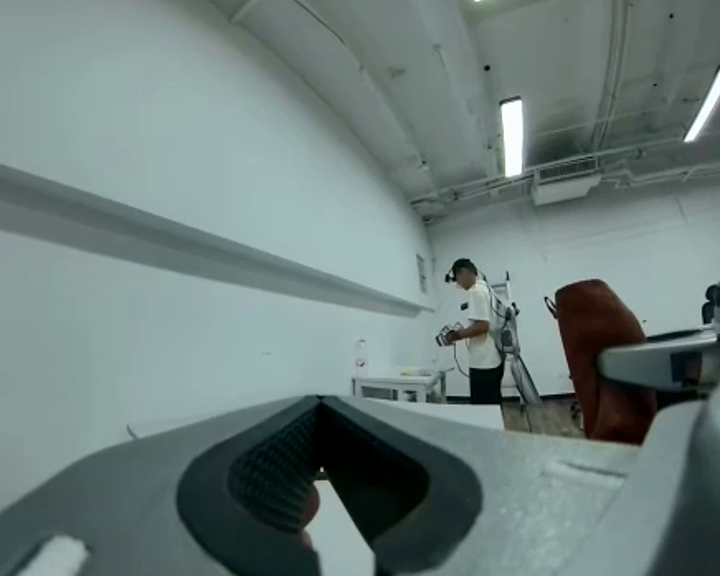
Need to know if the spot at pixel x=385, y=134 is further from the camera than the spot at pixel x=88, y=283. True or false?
True
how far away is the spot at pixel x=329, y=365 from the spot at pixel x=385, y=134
2.29m
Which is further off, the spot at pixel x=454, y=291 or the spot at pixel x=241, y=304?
The spot at pixel x=454, y=291
